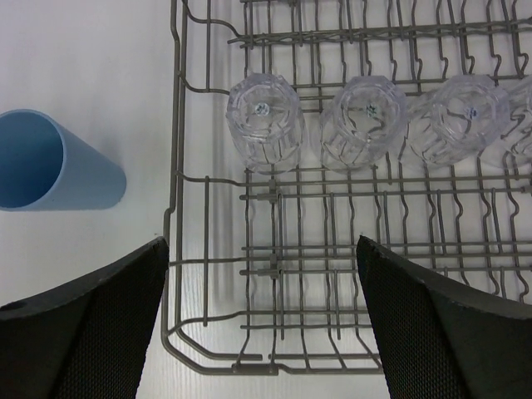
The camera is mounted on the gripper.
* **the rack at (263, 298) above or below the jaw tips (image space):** below
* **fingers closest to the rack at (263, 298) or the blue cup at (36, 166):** rack
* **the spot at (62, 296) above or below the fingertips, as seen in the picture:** below
